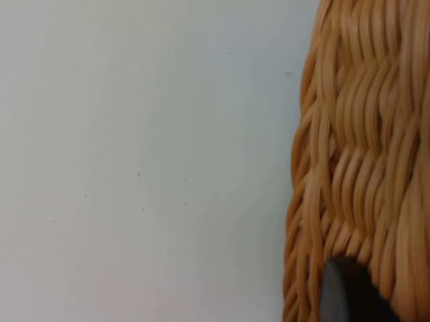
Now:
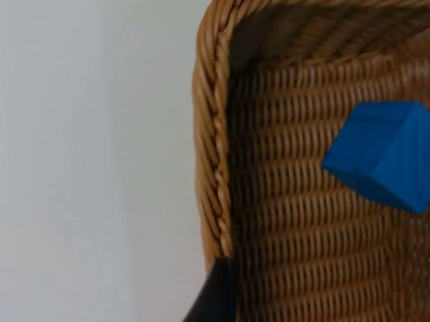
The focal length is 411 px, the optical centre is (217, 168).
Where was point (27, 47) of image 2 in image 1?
out of view
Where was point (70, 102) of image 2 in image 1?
out of view
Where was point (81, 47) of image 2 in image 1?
out of view
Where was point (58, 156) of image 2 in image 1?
out of view
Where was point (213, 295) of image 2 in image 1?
on the gripper
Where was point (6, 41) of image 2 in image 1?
out of view
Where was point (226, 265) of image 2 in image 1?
on the gripper
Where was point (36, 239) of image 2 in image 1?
out of view
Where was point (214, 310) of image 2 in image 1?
on the gripper
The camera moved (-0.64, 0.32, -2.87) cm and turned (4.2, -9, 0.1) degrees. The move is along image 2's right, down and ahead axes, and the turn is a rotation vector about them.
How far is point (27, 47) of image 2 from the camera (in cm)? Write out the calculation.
Match in image 1: out of view, so can't triangulate
Depth ≈ 22.3 cm
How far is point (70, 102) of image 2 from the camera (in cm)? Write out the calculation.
Match in image 1: out of view, so can't triangulate
Depth ≈ 23.5 cm
